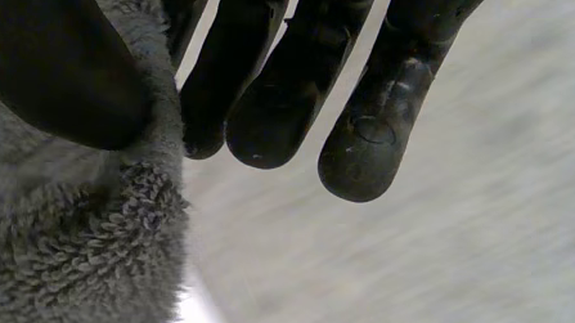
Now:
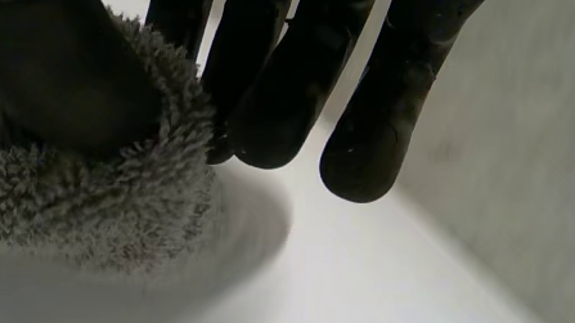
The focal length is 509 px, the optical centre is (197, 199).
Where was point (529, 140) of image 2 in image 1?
[345, 306]
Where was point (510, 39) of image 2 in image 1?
[343, 206]
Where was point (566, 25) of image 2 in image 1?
[389, 207]
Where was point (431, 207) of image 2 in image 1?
out of view
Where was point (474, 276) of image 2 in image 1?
out of view
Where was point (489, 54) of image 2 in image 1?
[324, 216]
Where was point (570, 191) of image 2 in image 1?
out of view
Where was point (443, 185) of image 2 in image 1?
out of view
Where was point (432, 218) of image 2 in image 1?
out of view
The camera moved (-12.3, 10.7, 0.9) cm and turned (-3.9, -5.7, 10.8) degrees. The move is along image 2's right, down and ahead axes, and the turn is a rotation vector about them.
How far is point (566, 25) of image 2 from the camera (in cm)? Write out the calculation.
Match in image 1: (389, 207)
Lens distortion: too large to triangulate
Estimated depth: about 51.6 cm
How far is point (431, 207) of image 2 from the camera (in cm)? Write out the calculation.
Match in image 1: out of view, so can't triangulate
Estimated depth: about 60.6 cm
